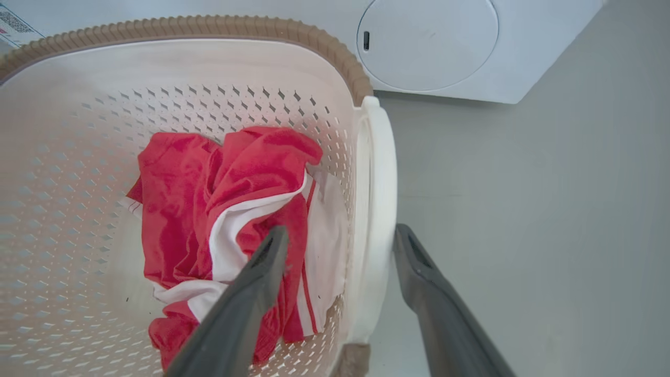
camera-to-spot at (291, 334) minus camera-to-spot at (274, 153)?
2.6 cm
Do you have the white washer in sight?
Yes
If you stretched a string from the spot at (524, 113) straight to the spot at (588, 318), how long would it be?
20.9 cm
